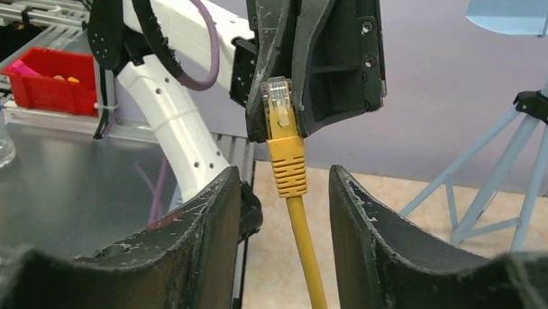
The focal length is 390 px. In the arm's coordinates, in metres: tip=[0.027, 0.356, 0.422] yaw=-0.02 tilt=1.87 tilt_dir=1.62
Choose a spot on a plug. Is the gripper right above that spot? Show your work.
Plug: at (278, 102)
Spot straight below the gripper: (285, 174)
Gap right in the image ≈ -0.008 m
Gap up in the image ≈ 0.012 m
Image right, in the arm's axes = (cos(yaw), sin(yaw)) = (cos(-0.02), sin(-0.02)) = (1.000, -0.020)
Image up, in the arm's axes = (-sin(yaw), cos(yaw)) = (0.020, 1.000)
Move = gap right * image right + gap up * image up = -0.008 * (1.000, -0.020) + 0.012 * (0.020, 1.000) = (-0.008, 0.012) m
Target = tip + move = (0.027, 0.356) + (-0.008, 0.012) = (0.019, 0.368) m
Distance to move = sqrt((-0.008)^2 + 0.012^2) = 0.014 m
Lined up (within 0.02 m)? 0.014 < 0.02, so yes
